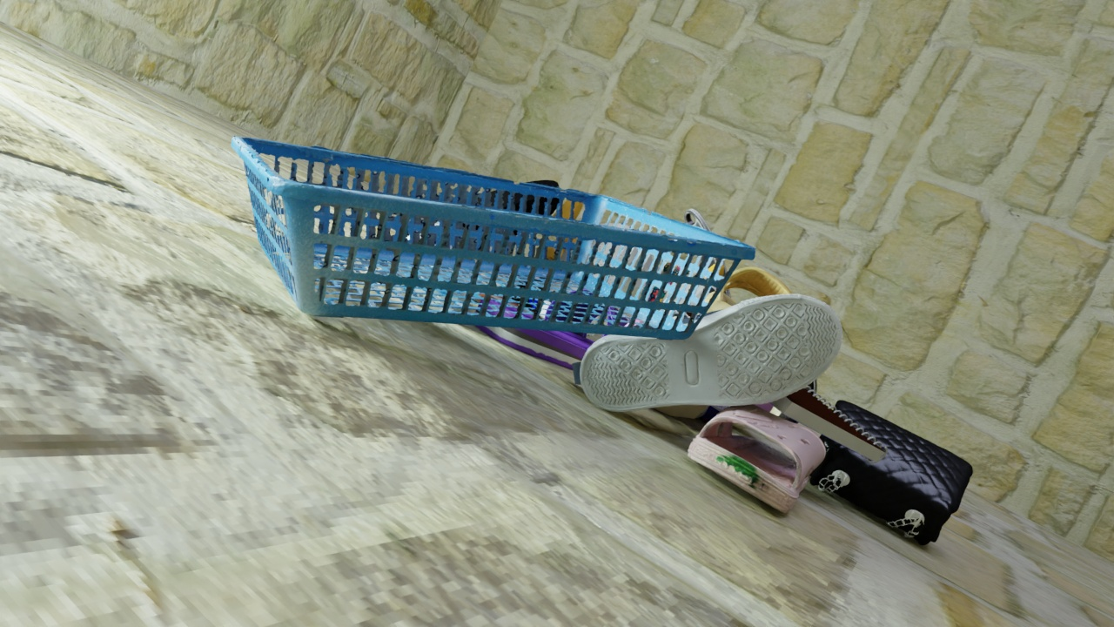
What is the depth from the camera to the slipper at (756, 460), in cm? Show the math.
Edges: (707, 423), (807, 482)
Actual size parallel to the image plane ≈ 10.2 cm
Apparent size = √((807 - 707)² + (482 - 423)²) = 116 px
Focal length ≈ 800 px
Depth = focal length × actual size / apparent size = 800 × 10.2 / 116 = 70.3 cm
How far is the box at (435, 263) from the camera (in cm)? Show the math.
Edges: (369, 233), (481, 233)
Actual size parallel to the image plane ≈ 12.0 cm
Apparent size = 481 - 369 = 112 px
Depth = focal length × actual size / apparent size = 800 × 12.0 / 112 = 85.7 cm
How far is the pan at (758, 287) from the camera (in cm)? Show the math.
Edges: (691, 209), (708, 416)
Actual size parallel to the image plane ≈ 31.0 cm
Apparent size = √((708 - 691)² + (416 - 209)²) = 208 px
Depth = focal length × actual size / apparent size = 800 × 31.0 / 208 = 119.2 cm
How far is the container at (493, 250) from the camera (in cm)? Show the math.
Edges: (246, 178), (754, 257)
Actual size parallel to the image plane ≈ 41.2 cm
Apparent size = √((754 - 246)² + (257 - 178)²) = 514 px
Depth = focal length × actual size / apparent size = 800 × 41.2 / 514 = 64.1 cm
